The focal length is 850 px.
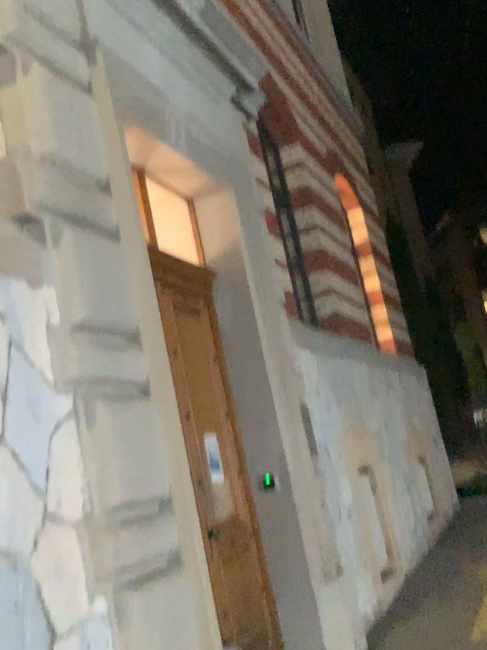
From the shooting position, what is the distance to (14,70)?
3812 mm

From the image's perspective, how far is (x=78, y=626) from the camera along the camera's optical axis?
3204 mm

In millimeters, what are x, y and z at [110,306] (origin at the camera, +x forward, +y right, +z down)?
(3929, -610, -87)

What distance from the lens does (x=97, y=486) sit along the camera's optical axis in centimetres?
351

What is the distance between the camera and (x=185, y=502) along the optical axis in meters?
4.05

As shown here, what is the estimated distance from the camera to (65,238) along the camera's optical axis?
3766 millimetres

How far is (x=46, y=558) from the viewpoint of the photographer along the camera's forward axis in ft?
10.2

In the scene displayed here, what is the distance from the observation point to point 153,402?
3.97 metres

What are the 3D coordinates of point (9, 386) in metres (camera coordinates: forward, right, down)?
(3.16, -0.85, 0.22)

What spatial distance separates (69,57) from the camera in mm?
4143

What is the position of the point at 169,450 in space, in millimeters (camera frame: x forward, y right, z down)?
(4013, -342, 581)

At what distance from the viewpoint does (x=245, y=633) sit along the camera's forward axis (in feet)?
15.2
